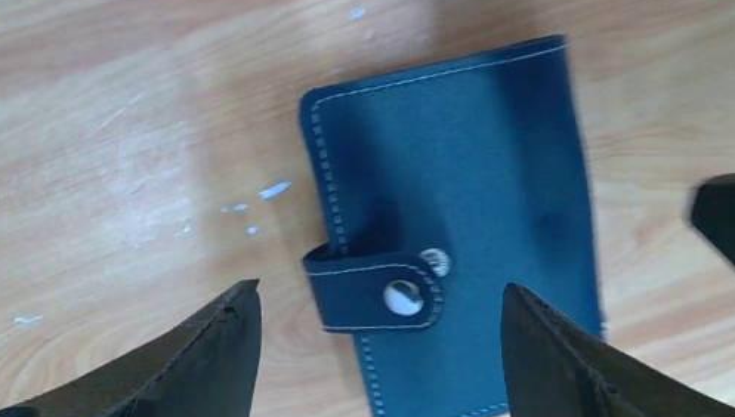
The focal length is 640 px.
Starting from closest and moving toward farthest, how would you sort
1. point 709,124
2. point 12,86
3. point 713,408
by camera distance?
point 713,408 < point 12,86 < point 709,124

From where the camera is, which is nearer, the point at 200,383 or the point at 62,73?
the point at 200,383

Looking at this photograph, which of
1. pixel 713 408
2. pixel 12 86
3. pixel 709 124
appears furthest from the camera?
pixel 709 124

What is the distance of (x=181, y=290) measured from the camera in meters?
0.19

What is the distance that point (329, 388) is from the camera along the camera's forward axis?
0.20 metres

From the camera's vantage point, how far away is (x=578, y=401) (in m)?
0.09

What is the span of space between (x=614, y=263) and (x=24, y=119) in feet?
0.58

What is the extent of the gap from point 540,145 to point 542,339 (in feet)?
0.25

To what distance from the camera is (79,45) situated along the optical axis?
167 mm

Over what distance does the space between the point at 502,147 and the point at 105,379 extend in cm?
11.6

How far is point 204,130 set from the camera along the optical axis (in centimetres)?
17.6

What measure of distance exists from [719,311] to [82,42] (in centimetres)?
21.4

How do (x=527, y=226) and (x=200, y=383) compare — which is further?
(x=527, y=226)

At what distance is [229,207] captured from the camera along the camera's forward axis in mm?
182

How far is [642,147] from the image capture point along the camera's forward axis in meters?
0.20

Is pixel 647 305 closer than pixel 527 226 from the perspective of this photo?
No

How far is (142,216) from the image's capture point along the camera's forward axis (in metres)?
0.18

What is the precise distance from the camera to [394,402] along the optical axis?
18.1 cm

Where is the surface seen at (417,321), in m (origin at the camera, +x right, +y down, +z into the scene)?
(0.013, 0.029, 0.162)

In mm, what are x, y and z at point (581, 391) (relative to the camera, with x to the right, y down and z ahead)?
(30, 25, 87)

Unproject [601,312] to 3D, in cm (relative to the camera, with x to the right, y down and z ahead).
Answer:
(7.1, 3.2, 19.1)

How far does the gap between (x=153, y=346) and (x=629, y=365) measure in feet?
0.25

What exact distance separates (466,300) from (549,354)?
0.245 ft
